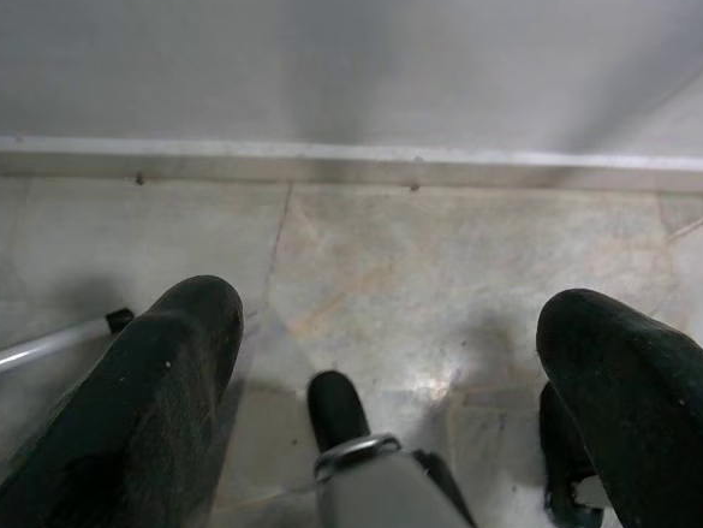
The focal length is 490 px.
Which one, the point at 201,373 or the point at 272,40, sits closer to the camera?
the point at 201,373

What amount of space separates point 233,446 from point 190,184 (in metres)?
0.369

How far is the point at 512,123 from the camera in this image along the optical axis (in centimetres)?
56.8

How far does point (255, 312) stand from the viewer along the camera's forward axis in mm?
677

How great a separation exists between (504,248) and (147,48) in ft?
1.699

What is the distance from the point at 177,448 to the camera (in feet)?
0.230

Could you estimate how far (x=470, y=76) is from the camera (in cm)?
48.0

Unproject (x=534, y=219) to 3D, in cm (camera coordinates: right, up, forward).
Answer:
(27.2, 6.6, 72.3)

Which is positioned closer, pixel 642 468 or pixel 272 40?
pixel 642 468

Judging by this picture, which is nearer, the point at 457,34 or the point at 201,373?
the point at 201,373

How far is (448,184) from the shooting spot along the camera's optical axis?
71.8 cm

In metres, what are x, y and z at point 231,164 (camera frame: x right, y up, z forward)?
(-0.161, 0.134, 0.661)

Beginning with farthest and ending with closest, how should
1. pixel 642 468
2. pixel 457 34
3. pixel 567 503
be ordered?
pixel 567 503
pixel 457 34
pixel 642 468

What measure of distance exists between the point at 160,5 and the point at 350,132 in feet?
0.842

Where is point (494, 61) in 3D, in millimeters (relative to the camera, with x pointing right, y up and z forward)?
(135, 190, 457)

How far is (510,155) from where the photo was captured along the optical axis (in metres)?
0.643

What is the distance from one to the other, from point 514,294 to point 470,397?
0.160 meters

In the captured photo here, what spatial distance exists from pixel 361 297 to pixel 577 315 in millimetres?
598

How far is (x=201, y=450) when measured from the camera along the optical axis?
8.3 centimetres

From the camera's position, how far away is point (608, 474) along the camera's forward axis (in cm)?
7.8

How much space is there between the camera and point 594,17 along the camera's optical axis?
401 mm

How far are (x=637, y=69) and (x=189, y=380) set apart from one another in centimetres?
53.9

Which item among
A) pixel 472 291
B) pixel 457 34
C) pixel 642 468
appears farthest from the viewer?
pixel 472 291
